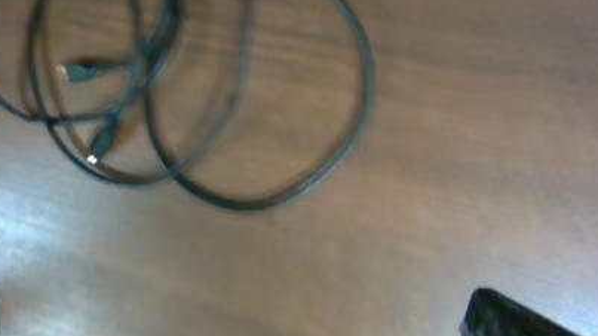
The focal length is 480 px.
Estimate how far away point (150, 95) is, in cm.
35.7
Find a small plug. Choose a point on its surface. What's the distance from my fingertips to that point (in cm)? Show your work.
Where the fingertips would meet: at (234, 316), depth: about 9.5 cm
Small plug: at (101, 141), depth: about 37.2 cm
Ahead = object depth - fingertip depth = 37.2 - 9.5 = 27.7 cm
Right of the fingertips: about -10.3 cm
Down from the fingertips: about -3.3 cm
Straight-line distance = sqrt(ahead^2 + right^2 + down^2) = sqrt(27.7^2 + (-10.3)^2 + (-3.3)^2) = 29.7 cm
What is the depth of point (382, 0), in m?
0.299
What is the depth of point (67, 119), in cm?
38.2
